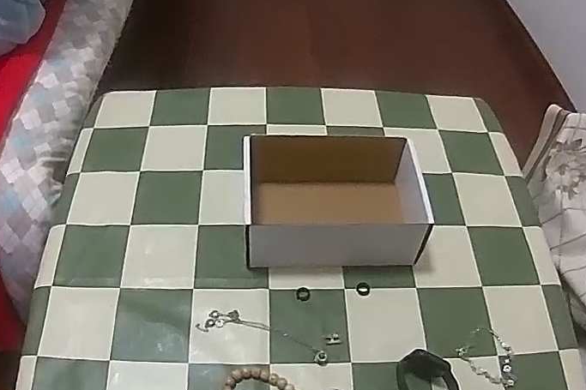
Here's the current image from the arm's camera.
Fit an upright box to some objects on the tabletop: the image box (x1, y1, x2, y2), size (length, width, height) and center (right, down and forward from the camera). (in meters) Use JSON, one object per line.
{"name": "white cardboard box", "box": [244, 135, 434, 268], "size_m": [0.191, 0.140, 0.073], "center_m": [0.047, 0.005, 0.561]}

